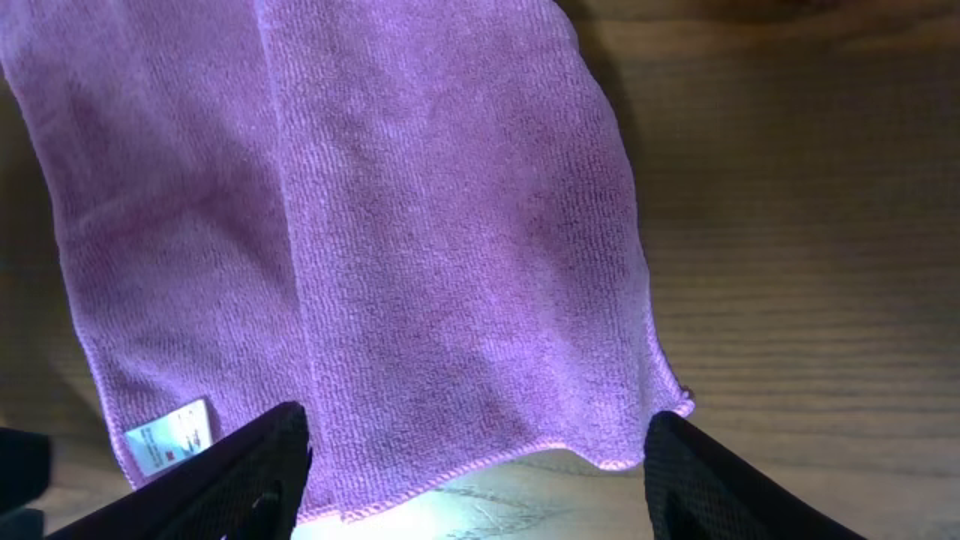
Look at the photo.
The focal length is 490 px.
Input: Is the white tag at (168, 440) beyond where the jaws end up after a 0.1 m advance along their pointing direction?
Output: No.
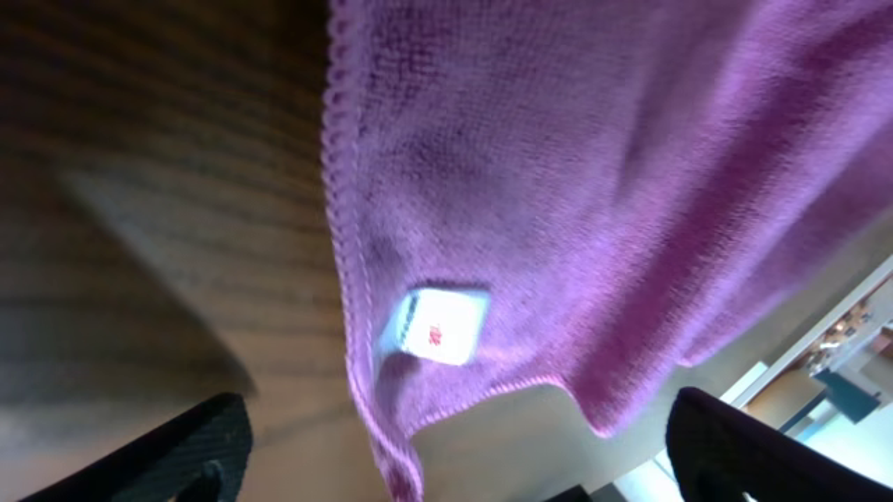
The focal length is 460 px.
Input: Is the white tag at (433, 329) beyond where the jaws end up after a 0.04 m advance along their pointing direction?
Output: No.
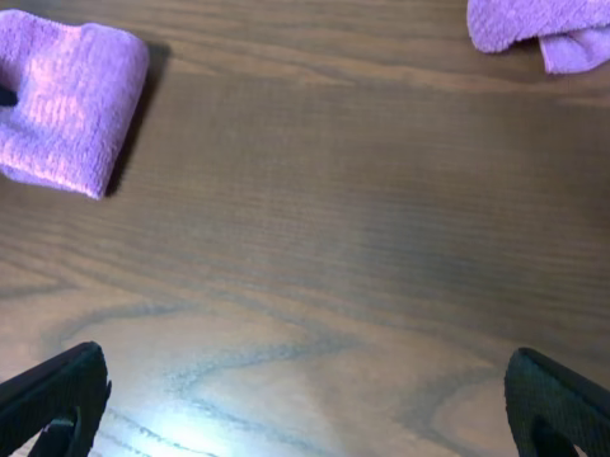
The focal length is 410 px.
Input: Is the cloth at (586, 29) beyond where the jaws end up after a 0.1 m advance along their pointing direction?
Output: Yes.
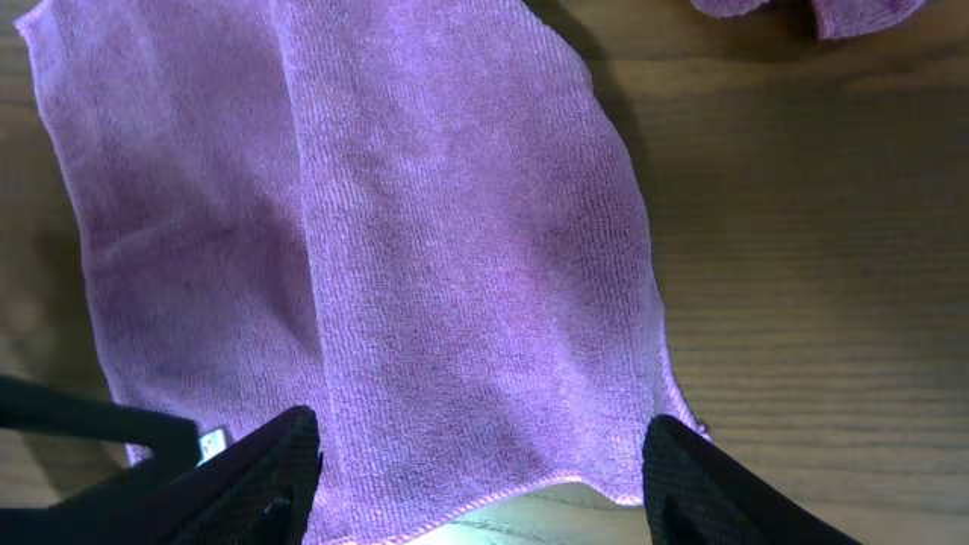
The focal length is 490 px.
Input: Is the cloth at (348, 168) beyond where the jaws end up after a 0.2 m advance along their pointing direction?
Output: No.
